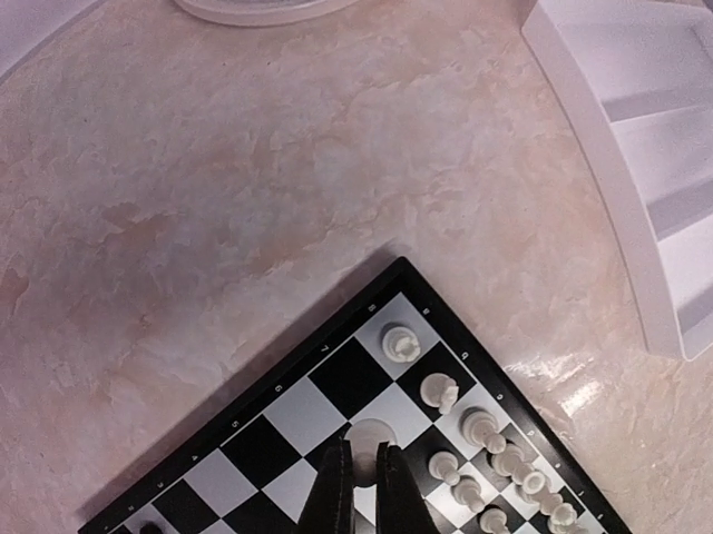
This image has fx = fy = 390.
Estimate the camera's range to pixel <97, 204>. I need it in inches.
8.5 inches
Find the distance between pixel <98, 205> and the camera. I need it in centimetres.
21.5 centimetres
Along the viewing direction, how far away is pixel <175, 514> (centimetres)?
18.1 centimetres
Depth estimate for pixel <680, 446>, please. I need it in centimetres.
21.3 centimetres
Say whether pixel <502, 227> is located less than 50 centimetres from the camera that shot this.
yes
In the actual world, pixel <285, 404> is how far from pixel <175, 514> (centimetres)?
10.2 centimetres
